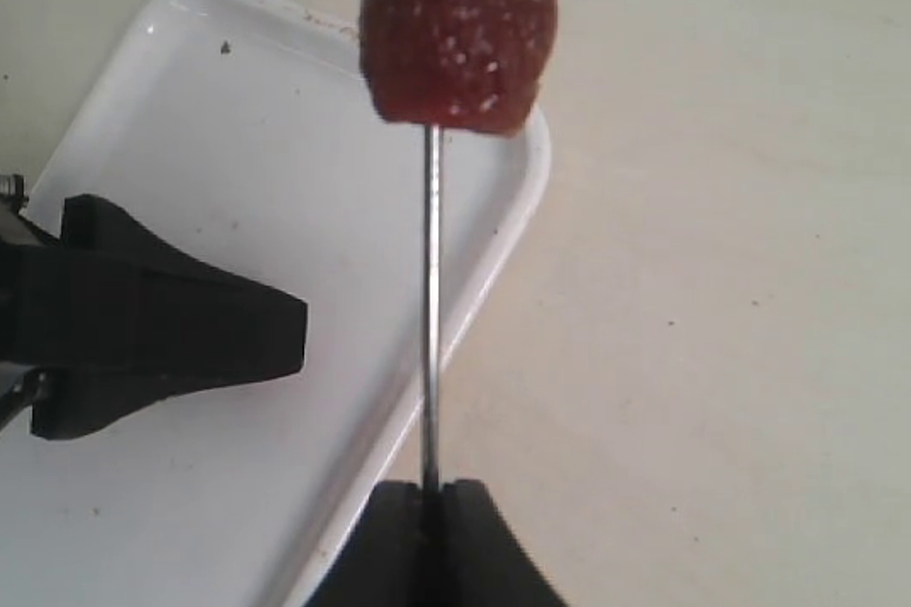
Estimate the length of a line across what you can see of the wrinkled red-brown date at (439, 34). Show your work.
True span: about 2.3 cm
Edge pixels: (361, 34), (554, 34)
Span in pixels = 554 - 361 = 193 px
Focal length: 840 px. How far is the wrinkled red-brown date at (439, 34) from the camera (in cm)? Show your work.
Distance = focal length * true span / span in pixels = 840 * 2.3 / 193 = 10.0 cm
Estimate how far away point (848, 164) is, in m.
0.209
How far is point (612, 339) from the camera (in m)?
0.223
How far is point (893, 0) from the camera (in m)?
0.216
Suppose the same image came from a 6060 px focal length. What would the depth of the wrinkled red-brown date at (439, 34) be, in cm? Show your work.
Distance = focal length * true span / span in pixels = 6060 * 2.3 / 193 = 72.2 cm
